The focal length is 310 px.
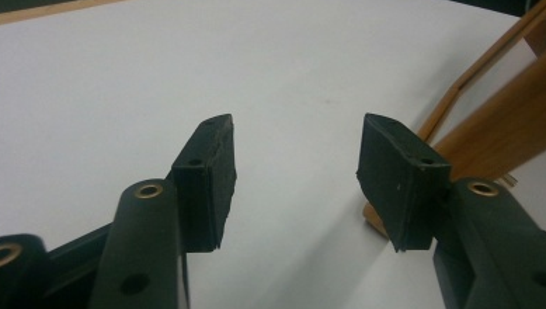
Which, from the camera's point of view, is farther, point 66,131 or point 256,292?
point 66,131

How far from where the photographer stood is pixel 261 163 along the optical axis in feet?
0.619

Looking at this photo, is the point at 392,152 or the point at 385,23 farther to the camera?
the point at 385,23

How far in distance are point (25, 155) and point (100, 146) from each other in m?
0.039

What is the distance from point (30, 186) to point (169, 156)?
0.071m

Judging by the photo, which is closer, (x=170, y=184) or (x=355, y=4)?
(x=170, y=184)

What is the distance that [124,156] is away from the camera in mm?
184

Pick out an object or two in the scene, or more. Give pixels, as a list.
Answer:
- bar [514, 117]

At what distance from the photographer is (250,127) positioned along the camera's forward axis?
215mm

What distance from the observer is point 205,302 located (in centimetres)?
12.5

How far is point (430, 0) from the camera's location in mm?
513

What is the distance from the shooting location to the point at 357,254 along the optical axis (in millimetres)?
146

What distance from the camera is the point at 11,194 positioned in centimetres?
15.8

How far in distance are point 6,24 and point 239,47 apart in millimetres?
237

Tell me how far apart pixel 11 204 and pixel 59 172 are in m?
0.026

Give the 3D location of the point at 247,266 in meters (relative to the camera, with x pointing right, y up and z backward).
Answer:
(-0.011, -0.051, -0.139)

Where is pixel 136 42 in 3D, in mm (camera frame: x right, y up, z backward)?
(-135, 111, -303)

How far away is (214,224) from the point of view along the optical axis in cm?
8.3
